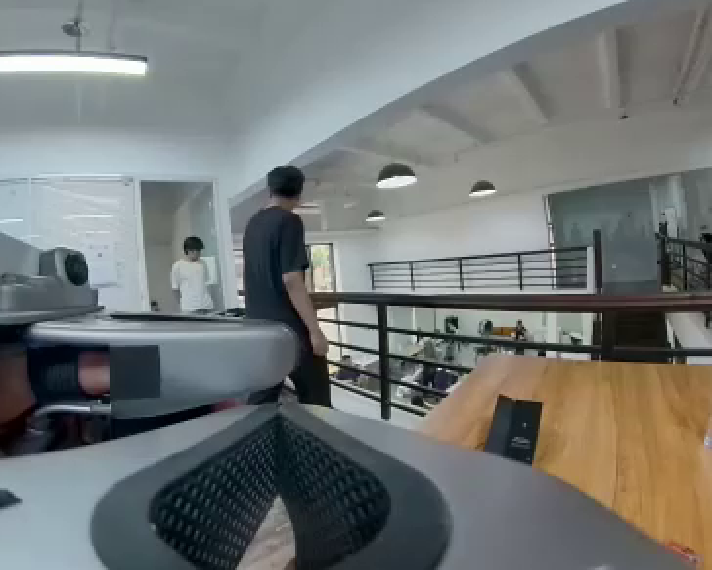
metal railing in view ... 1.
